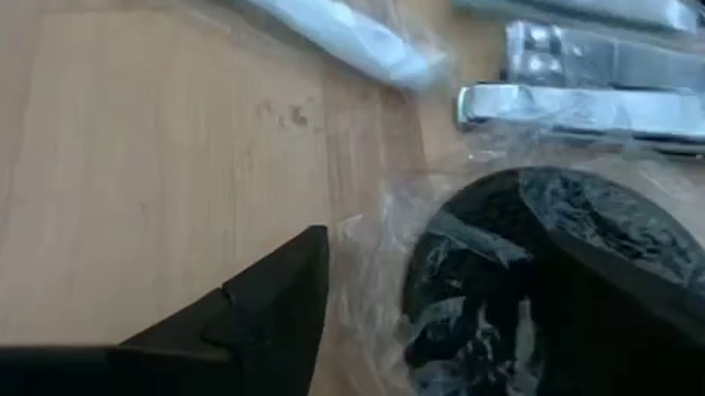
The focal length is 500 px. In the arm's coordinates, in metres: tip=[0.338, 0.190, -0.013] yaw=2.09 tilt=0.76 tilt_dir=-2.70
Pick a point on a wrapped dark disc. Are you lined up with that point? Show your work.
Wrapped dark disc: at (482, 285)
Going straight down, the gripper lands at: (427, 245)
Gap right in the image: about 0.007 m
Gap up in the image: about -0.011 m
Image right, in the arm's axes = (cos(yaw), sin(yaw)) = (cos(2.09), sin(2.09)) = (-0.496, 0.868)
Image up, in the arm's axes = (-sin(yaw), cos(yaw)) = (-0.868, -0.496)
Move = gap right * image right + gap up * image up = 0.007 * (-0.496, 0.868) + (-0.011) * (-0.868, -0.496) = (0.006, 0.012) m
Goal = tip + move = (0.338, 0.190) + (0.006, 0.012) = (0.344, 0.202) m
Distance to move = sqrt(0.006^2 + 0.012^2) = 0.013 m
Lined up (within 0.02 m)? 0.013 < 0.02, so yes
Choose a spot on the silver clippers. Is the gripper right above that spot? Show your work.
Silver clippers: at (600, 77)
Going straight down, the gripper lands at: (427, 245)
Gap right in the image: about 0.041 m
Gap up in the image: about 0.040 m
Image right, in the arm's axes = (cos(yaw), sin(yaw)) = (cos(2.09), sin(2.09)) = (-0.496, 0.868)
Image up, in the arm's axes = (-sin(yaw), cos(yaw)) = (-0.868, -0.496)
Move = gap right * image right + gap up * image up = 0.041 * (-0.496, 0.868) + 0.040 * (-0.868, -0.496) = (-0.055, 0.016) m
Goal = tip + move = (0.338, 0.190) + (-0.055, 0.016) = (0.283, 0.206) m
Distance to move = sqrt((-0.055)^2 + 0.016^2) = 0.057 m
Lined up (within 0.02 m)? 0.057 >= 0.02, so no
